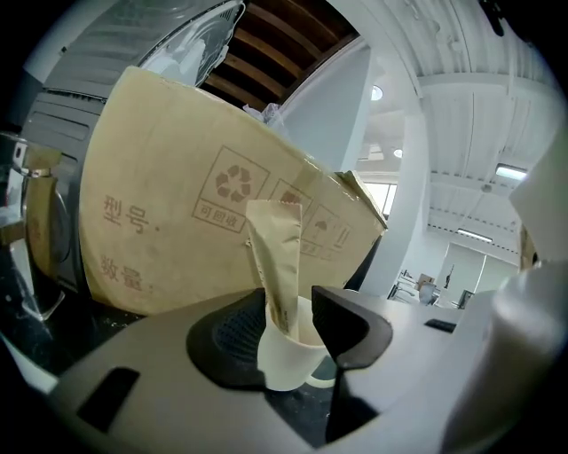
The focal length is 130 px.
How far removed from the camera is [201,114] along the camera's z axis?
3.33 inches

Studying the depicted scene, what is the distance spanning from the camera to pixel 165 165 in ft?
0.28

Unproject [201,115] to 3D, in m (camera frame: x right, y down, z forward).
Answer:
(-0.072, -0.094, 0.085)

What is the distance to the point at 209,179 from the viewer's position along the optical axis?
108 mm

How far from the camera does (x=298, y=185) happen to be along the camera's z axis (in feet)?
0.48

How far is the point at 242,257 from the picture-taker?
0.491ft

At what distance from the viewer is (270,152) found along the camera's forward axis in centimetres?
12.1

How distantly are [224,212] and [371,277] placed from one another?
4.212ft

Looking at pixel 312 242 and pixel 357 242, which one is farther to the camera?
pixel 357 242

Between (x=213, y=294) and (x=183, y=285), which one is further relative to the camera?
(x=213, y=294)

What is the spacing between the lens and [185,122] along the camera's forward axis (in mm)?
82

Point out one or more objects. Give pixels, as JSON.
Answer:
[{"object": "cup", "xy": [287, 355]}]

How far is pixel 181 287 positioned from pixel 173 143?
152 millimetres

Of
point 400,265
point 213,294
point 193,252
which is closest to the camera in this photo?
point 193,252

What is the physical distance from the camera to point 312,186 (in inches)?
6.10

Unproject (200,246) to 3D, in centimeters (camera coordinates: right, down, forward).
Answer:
(-8.7, 2.3, 12.3)

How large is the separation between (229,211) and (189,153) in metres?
0.06
